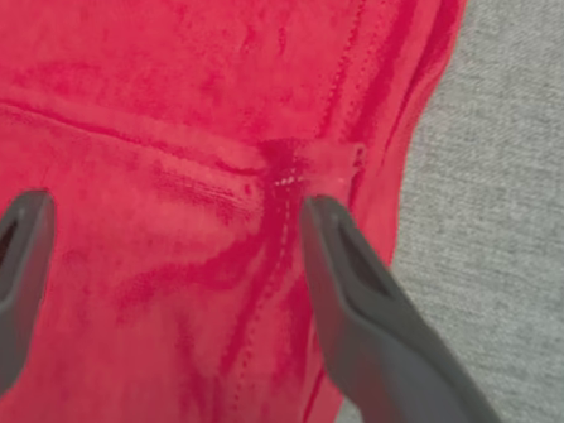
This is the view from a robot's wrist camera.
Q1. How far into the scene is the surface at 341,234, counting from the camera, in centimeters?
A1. 9.8

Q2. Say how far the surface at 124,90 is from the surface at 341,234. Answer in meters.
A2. 0.074

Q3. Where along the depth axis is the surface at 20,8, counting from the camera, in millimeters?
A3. 149

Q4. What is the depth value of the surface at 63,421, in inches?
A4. 5.1

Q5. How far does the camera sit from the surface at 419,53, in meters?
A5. 0.147

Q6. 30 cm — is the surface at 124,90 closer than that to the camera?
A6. yes

